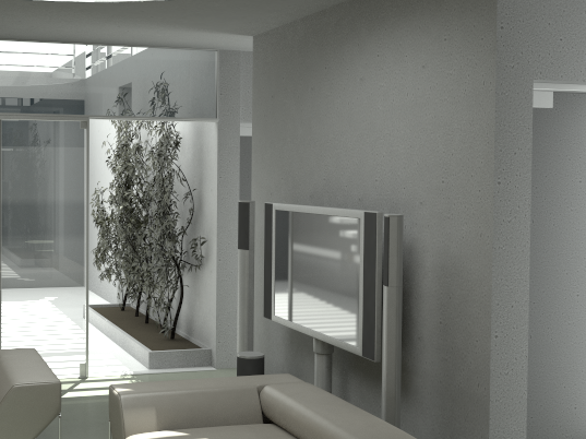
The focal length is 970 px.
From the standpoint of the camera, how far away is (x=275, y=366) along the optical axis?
6.95 metres

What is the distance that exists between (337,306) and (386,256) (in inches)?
34.2

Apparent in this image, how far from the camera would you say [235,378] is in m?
5.12

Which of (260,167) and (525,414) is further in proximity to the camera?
(260,167)

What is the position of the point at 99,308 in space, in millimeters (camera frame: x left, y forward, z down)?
(2190, 10852, 1010)

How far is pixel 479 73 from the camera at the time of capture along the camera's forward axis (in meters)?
4.57

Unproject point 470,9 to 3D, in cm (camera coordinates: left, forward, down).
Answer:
(-83, 463, -99)

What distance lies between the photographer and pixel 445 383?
4865 mm

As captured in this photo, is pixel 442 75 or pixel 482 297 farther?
pixel 442 75

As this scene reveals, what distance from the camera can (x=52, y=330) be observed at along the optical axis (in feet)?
25.0

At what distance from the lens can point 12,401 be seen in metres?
4.87

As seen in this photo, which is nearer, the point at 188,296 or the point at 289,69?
the point at 289,69

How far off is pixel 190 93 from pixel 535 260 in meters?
4.00

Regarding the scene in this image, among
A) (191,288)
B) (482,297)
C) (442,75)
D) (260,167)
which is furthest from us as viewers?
(191,288)

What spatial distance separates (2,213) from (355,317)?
3.43 m

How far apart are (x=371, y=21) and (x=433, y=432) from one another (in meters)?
2.29

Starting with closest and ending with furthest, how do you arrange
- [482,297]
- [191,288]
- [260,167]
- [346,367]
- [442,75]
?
[482,297] → [442,75] → [346,367] → [260,167] → [191,288]

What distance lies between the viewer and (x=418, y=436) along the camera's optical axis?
512cm

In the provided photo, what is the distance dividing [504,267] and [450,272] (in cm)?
36

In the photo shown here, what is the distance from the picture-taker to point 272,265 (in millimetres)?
6374

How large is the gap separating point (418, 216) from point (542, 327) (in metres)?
0.82

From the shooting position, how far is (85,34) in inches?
283

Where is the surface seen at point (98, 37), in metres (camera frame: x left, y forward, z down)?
(1.50, 7.36, -1.40)
